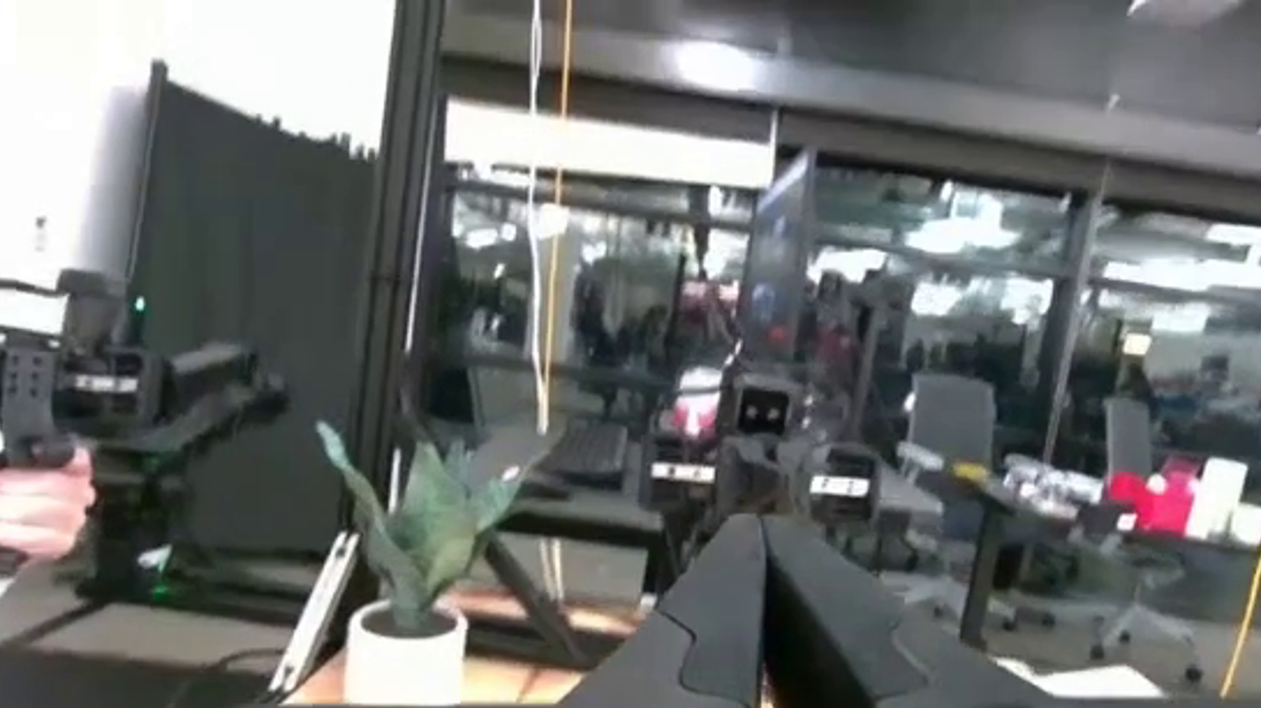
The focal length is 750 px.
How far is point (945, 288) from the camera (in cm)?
375.5
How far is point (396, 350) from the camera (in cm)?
72.7
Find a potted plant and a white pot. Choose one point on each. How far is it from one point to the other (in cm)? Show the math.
Potted plant: pixel (422, 535), depth ≈ 61.1 cm
White pot: pixel (401, 669), depth ≈ 61.0 cm
Gap across the image ≈ 11.2 cm
Depth gap = 61.1 - 61.0 = 0.1 cm
Straight-line distance = √(gap across the image² + depth gap²) = √(11.2² + 0.1²) = 11.2 cm
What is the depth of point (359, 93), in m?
3.37
